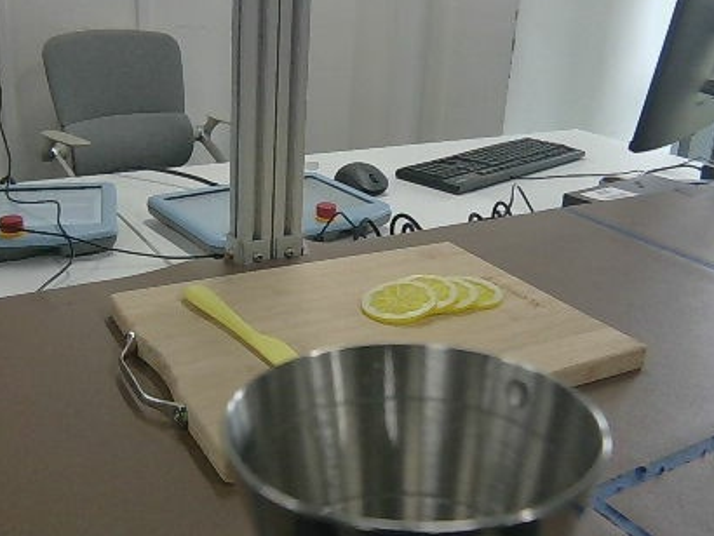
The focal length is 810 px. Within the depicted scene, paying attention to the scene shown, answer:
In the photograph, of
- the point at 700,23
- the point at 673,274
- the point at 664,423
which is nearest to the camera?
the point at 664,423

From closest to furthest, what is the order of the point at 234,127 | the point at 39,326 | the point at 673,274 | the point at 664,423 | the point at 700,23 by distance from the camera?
the point at 664,423 → the point at 39,326 → the point at 234,127 → the point at 673,274 → the point at 700,23

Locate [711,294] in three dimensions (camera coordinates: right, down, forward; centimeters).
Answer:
(32.1, 2.4, 74.8)

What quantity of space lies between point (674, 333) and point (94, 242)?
67.8 centimetres

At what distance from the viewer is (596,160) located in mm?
1648

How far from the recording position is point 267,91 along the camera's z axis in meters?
0.673

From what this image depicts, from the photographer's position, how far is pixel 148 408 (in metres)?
0.506

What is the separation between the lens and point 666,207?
39.51 inches

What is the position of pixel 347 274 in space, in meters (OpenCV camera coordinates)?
(-0.008, 0.005, 0.686)

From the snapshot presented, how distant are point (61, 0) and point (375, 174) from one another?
1505mm

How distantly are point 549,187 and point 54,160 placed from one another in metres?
1.401

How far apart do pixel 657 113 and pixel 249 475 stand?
1.058 meters

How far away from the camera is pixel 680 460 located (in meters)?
0.498

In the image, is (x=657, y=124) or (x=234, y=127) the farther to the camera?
(x=657, y=124)

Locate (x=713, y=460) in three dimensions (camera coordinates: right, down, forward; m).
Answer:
(0.214, 0.116, 0.500)

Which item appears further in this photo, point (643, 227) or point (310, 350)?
point (643, 227)

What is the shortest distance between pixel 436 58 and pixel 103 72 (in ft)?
3.619

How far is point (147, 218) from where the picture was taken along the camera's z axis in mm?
1144

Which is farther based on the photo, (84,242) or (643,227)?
(84,242)

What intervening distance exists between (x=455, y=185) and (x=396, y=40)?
1.630m

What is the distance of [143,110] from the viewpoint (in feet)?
7.911

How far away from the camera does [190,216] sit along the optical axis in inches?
42.67

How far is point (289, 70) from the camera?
678 millimetres
